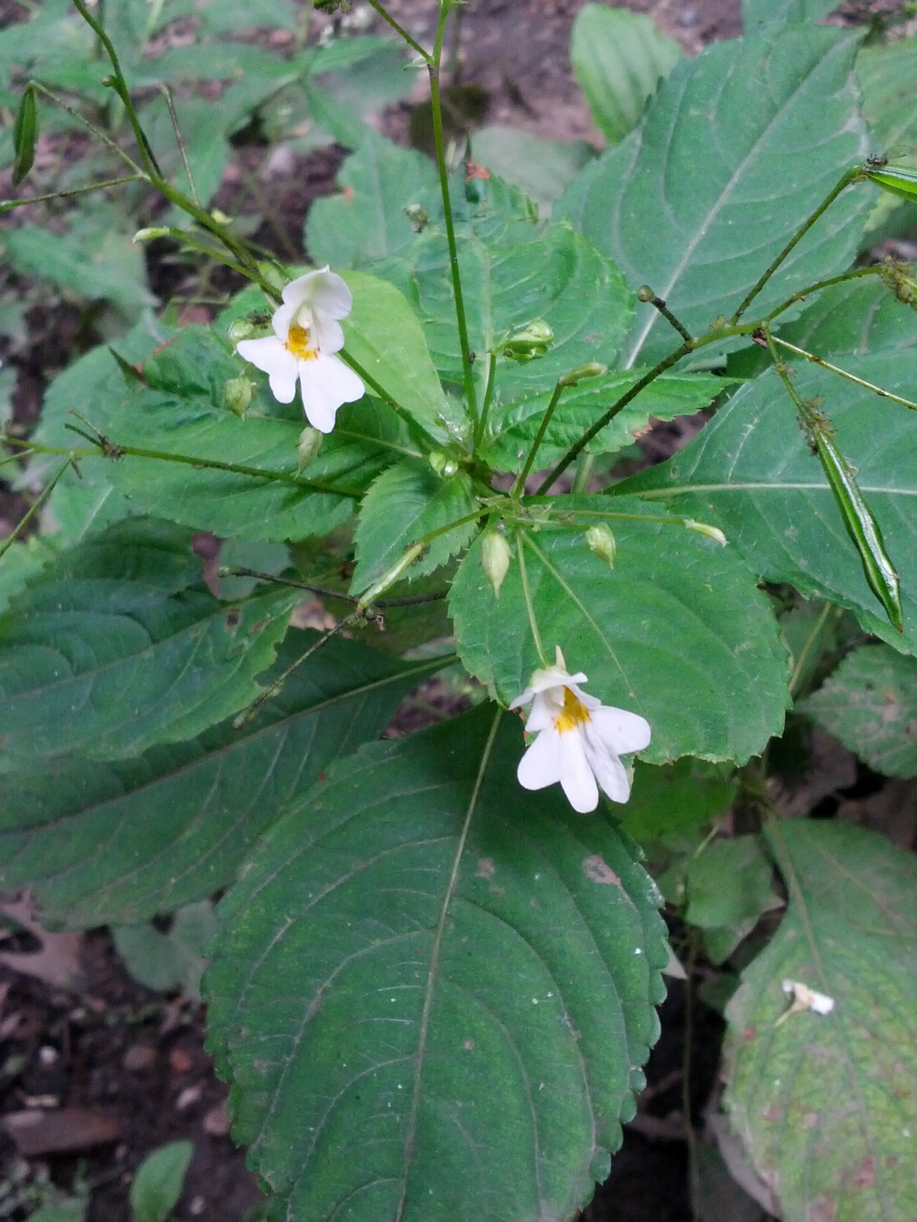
Question: real length of the green stem at (798, 236)? Roughly is fine. Answer in a sentence.
Answer: That's around 20 millimeters.

Question: real length of the white flower at (308, 347)? Roughly is fine. Answer in a sentence.
Answer: That's around 18 millimeters.

Question: If I'm looking through this camera, how far away is the elongated seed capsule at (861, 529)? Roughly is fine. Tell me briefly.
Answer: 130 millimeters or so.

Question: What does the green stem at (798, 236) measure across? Roughly is fine. Tell me briefly.
Answer: Just about 1 millimeter.

Question: The green stem at (798, 236) or the serrated leaf at (221, 438): which one is farther away from the camera? Answer in a sentence.
Answer: That would be the serrated leaf.

